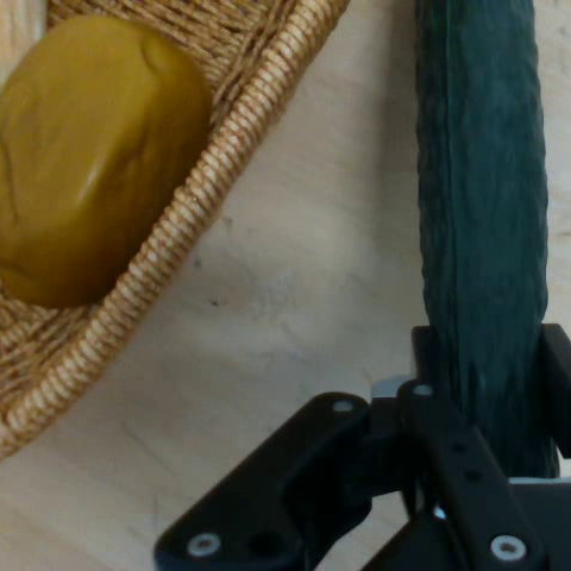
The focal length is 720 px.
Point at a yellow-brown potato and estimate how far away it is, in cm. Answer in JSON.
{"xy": [92, 155], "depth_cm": 20.3}
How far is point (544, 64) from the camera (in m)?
0.28
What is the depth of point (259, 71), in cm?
19.4
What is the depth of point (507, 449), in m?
0.17
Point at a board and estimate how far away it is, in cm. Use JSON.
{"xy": [301, 275], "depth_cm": 26.1}
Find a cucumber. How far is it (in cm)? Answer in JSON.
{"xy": [482, 202], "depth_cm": 18.1}
